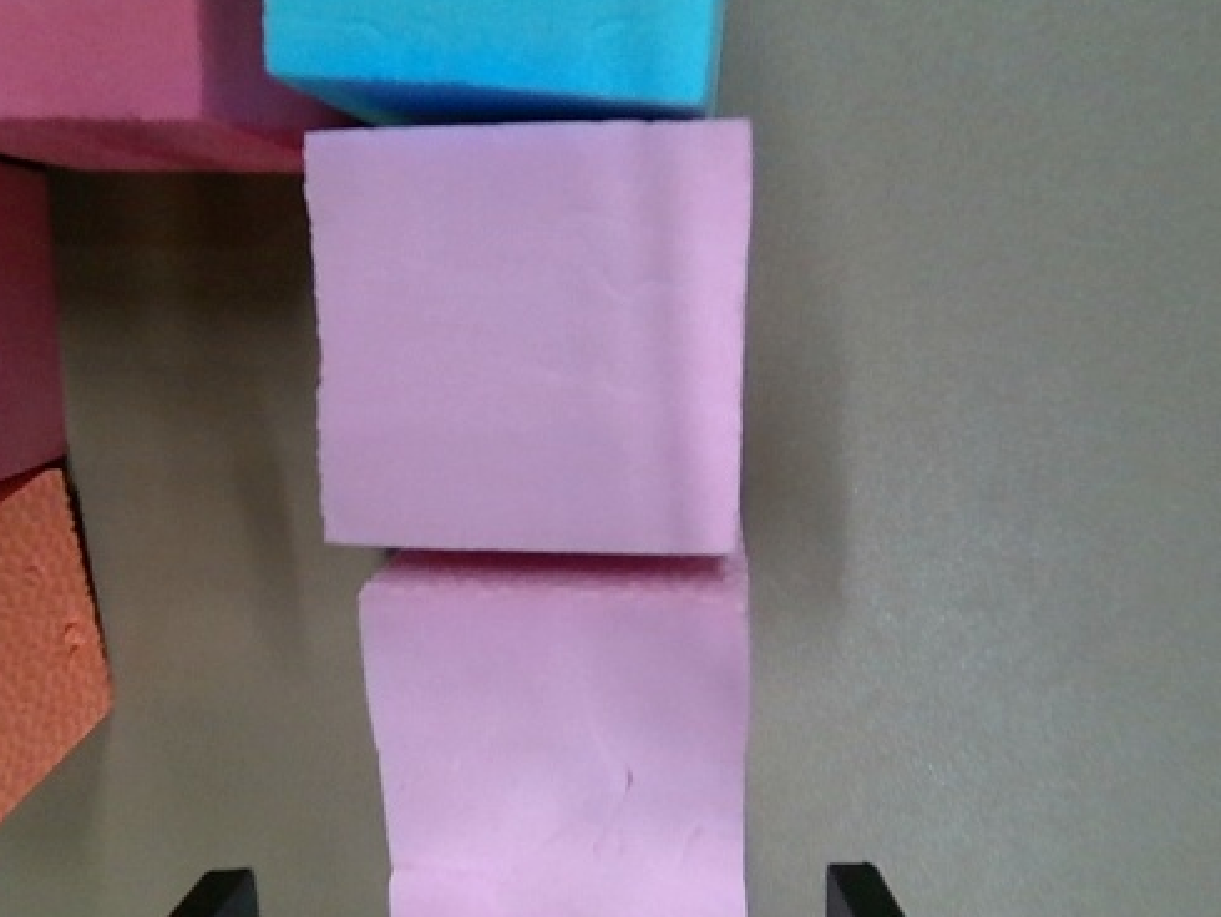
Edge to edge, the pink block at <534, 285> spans 0.06 m.
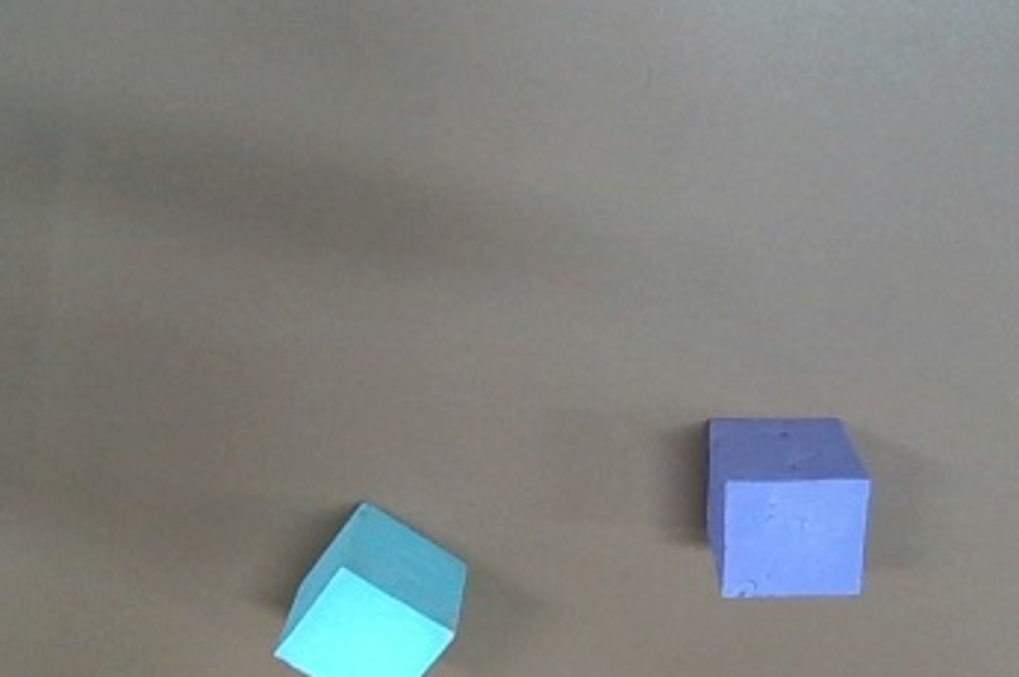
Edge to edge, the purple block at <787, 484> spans 0.07 m.
